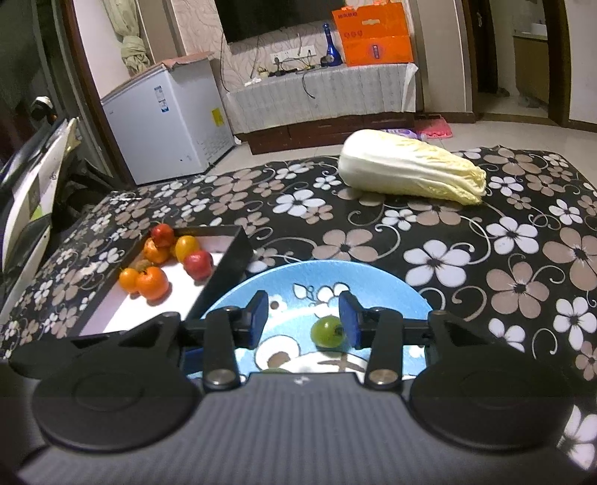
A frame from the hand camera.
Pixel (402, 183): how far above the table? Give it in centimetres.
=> 3.0 centimetres
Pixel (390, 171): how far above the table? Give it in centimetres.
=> 4.6 centimetres
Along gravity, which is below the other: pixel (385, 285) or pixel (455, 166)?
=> pixel (385, 285)
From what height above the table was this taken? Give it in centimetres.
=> 21.0 centimetres
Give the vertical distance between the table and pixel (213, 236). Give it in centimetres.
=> 2.9 centimetres
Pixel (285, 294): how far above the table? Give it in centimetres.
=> 1.6 centimetres
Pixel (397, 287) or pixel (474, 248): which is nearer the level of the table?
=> pixel (474, 248)
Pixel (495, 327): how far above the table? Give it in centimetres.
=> 0.0 centimetres
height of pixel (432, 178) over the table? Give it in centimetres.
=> 3.8 centimetres
